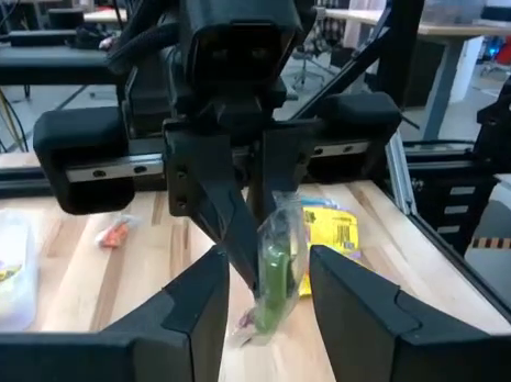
What's the horizontal offset of the yellow packet seen at column 331, row 223 from the tool tip in this view?
1. 0.109 m right
2. 0.109 m left
1
From where this photo was taken, how far away is the yellow packet seen at column 331, row 223?
1. 0.212 m
2. 0.684 m
3. 0.313 m
4. 0.463 m
4
